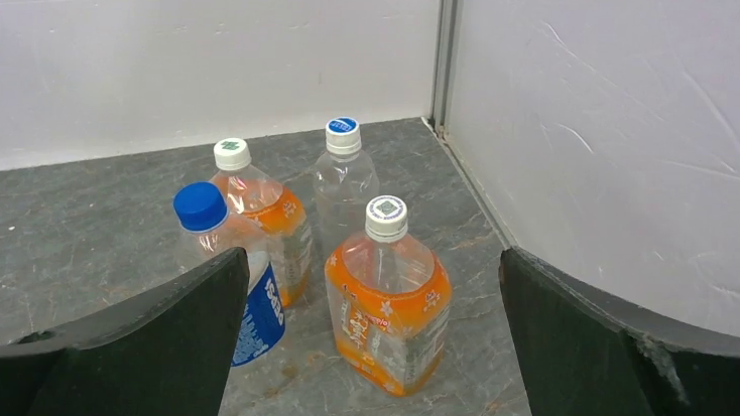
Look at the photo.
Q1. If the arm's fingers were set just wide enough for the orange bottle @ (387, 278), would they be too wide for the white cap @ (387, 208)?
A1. yes

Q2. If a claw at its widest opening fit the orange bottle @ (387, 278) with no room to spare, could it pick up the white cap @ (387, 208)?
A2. yes

